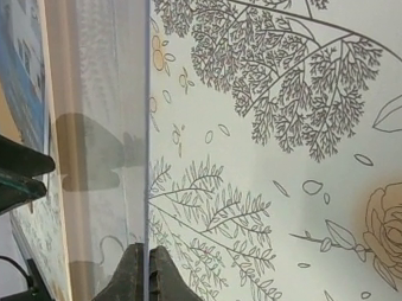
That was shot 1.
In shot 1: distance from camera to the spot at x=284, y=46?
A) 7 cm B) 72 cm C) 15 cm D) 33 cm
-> C)
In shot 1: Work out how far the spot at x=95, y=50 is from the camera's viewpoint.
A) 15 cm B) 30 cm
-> B)
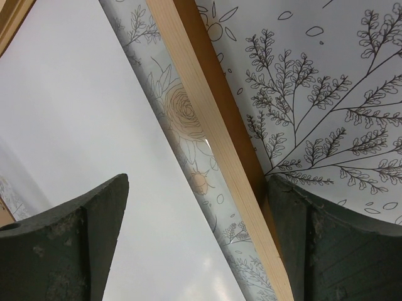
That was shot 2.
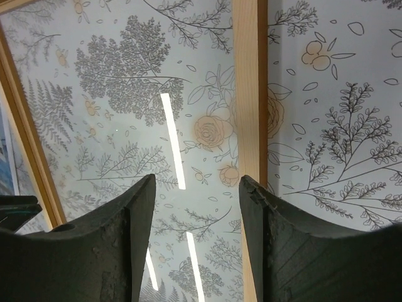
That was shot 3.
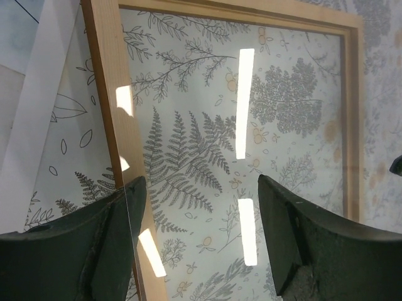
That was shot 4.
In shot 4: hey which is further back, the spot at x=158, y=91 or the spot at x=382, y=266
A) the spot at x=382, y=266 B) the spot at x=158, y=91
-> B)
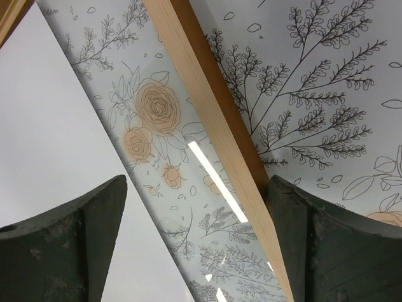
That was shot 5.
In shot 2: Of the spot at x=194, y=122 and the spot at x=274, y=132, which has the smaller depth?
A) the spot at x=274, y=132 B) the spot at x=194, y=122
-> A)
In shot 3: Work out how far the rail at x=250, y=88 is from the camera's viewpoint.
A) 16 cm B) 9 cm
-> A)
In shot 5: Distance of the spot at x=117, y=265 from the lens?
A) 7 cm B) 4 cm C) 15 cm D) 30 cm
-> D)
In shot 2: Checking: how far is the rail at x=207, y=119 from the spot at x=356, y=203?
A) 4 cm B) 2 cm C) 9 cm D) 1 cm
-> C)
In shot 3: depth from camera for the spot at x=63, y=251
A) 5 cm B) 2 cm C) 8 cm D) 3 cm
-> A)
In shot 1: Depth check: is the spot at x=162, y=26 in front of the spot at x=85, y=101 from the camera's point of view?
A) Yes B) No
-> A)
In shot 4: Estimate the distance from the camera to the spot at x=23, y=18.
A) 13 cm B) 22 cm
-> A)
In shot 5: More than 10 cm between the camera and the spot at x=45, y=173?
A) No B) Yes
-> B)
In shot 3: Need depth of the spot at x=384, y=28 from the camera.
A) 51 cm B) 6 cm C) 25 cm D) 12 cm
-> D)
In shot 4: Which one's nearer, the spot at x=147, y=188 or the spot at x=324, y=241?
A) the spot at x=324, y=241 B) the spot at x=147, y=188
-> A)
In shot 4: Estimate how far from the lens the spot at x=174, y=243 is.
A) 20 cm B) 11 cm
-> A)
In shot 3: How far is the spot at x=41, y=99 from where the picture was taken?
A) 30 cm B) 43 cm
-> A)
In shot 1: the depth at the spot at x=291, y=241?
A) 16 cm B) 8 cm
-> A)
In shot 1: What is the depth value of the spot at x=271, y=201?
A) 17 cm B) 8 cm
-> A)
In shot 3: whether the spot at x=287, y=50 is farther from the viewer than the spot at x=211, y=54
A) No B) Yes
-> A)
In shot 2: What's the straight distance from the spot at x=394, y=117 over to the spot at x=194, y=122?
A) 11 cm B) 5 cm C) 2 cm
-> A)
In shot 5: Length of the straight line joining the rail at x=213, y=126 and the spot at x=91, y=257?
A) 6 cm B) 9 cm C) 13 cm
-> B)
